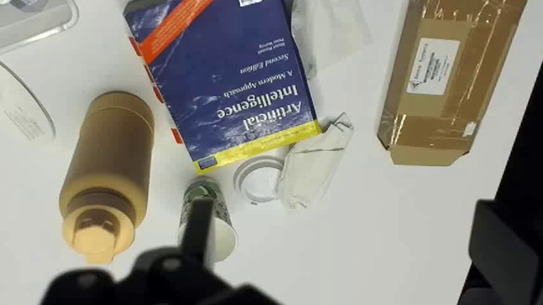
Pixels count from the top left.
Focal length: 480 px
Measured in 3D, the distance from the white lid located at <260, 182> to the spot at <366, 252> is 276 mm.
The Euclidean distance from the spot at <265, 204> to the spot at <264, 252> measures 109 mm.
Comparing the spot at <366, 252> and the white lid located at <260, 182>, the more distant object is the spot at <366, 252>.
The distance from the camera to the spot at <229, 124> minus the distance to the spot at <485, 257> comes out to 493 mm.
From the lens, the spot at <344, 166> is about 769 mm away.
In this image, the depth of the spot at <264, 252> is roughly 844 mm.
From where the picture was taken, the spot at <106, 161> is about 497 mm away.
